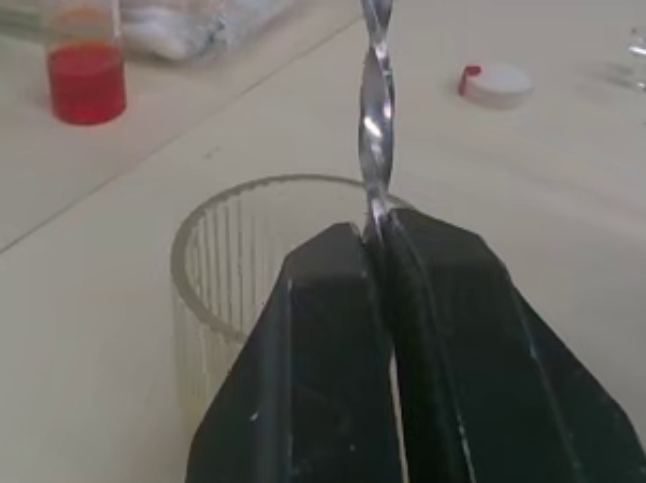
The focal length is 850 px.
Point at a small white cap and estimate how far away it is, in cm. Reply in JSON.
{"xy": [501, 86], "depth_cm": 44.2}
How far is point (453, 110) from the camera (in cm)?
44.0
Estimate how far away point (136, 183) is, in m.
0.38
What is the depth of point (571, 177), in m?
0.39
